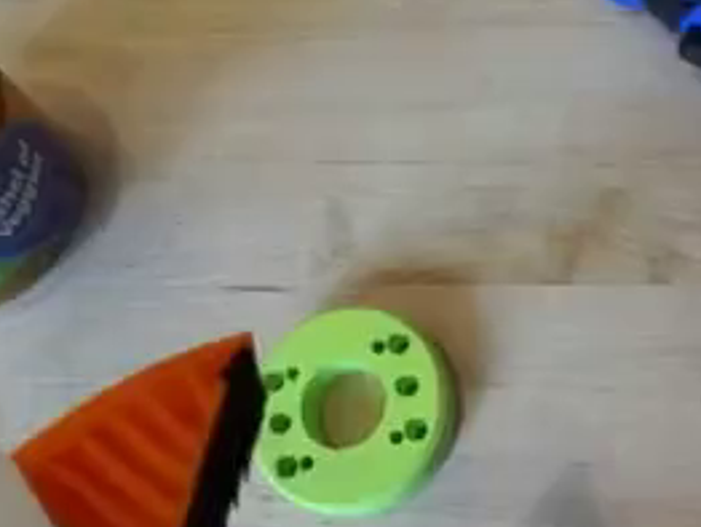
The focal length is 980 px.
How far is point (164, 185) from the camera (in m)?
0.511
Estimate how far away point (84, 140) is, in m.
0.537
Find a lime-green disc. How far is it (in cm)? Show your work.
Position in the image: (357, 480)
Opposite edges: (348, 516), (366, 308)
Span in the image = √((366 − 348)² + (516 − 308)²) = 209 px
True span ≈ 9.0 cm
Distance = focal length × true span / span in the image = 980 × 9.0 / 209 = 42.2 cm
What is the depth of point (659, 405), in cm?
40.7
